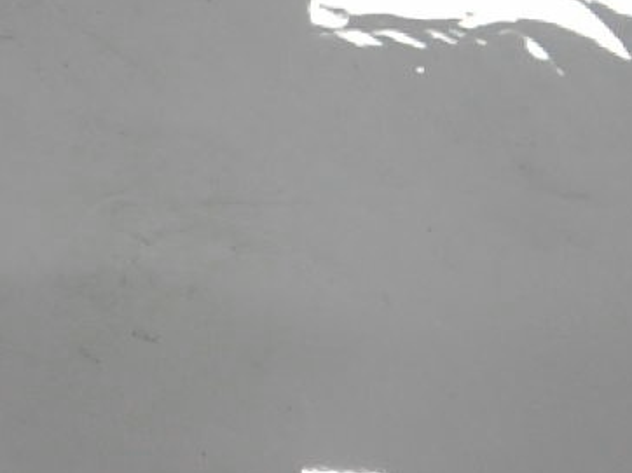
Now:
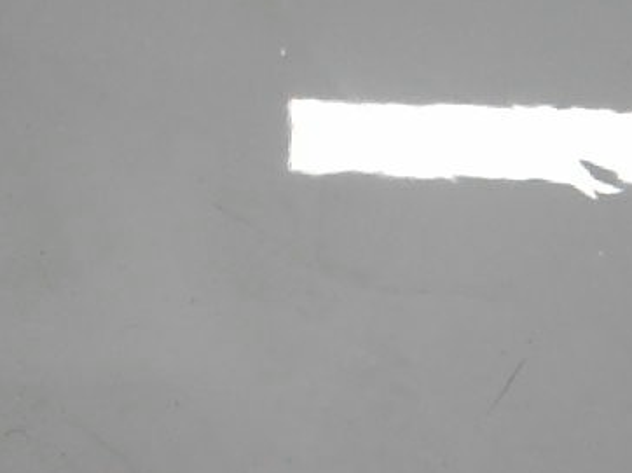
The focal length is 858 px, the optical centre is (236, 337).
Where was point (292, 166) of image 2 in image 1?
out of view
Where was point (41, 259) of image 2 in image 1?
out of view
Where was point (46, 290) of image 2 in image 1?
out of view
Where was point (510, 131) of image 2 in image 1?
out of view
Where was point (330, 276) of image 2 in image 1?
out of view
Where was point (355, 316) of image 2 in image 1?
out of view
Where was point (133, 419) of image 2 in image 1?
[152, 13]
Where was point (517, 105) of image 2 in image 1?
out of view
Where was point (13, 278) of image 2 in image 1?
out of view
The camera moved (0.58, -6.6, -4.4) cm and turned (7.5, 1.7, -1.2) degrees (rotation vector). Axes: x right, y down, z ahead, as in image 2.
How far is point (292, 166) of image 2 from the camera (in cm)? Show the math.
In image 1: out of view, so can't triangulate
Depth ≈ 24.3 cm
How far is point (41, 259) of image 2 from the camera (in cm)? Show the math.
In image 1: out of view, so can't triangulate
Depth ≈ 23.7 cm
